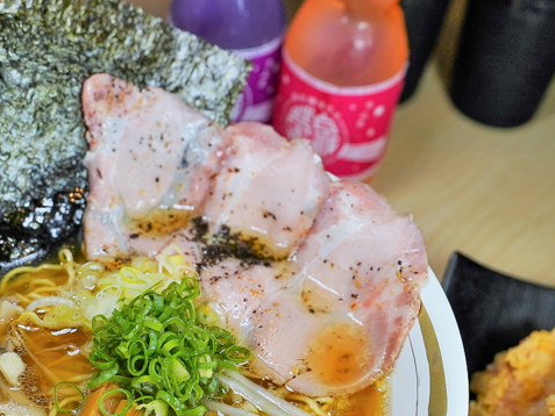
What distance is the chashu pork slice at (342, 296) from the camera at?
approximately 38.2 cm
